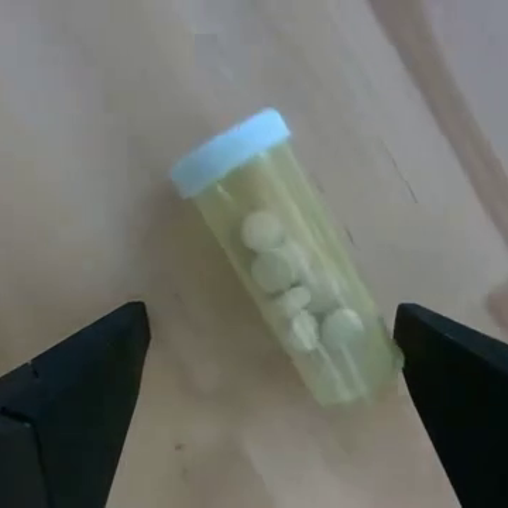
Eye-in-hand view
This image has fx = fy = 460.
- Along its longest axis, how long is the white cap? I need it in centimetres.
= 2.6
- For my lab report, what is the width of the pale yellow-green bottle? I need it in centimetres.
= 2.3
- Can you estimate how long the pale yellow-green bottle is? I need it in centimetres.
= 6.3
